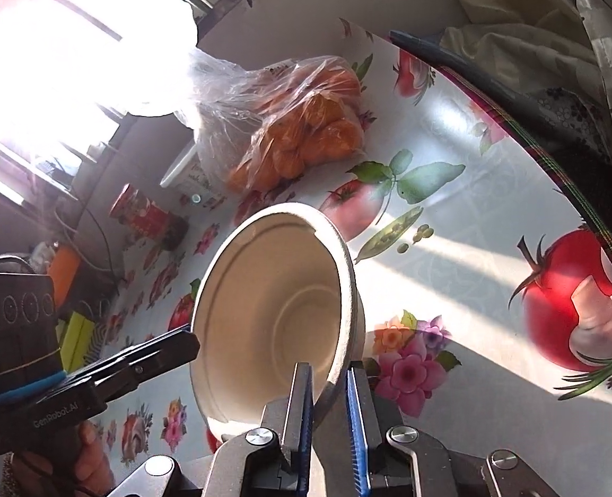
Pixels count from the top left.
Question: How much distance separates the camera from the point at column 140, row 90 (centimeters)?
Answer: about 24 cm

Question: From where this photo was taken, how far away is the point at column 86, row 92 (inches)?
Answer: about 20 in

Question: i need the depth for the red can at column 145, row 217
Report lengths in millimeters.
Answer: about 502 mm

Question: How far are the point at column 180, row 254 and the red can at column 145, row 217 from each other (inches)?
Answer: about 4 in

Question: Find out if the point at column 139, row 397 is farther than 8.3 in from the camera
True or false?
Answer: true

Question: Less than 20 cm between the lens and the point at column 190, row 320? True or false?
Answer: false

